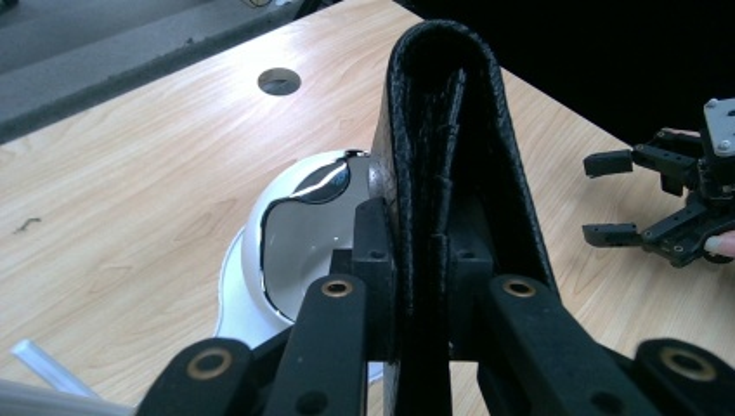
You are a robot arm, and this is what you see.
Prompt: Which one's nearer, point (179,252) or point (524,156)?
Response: point (179,252)

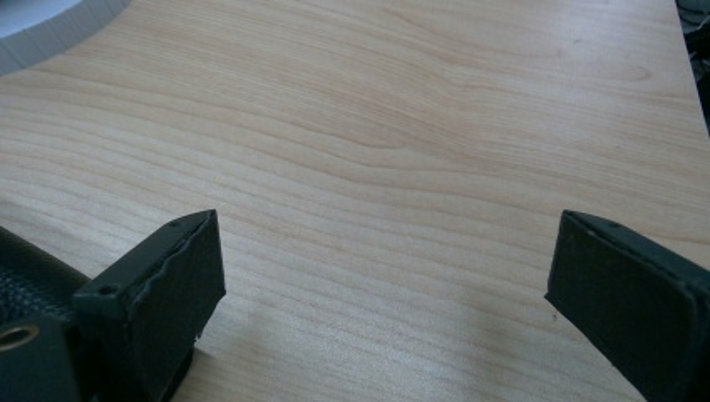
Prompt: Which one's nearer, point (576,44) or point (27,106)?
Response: point (27,106)

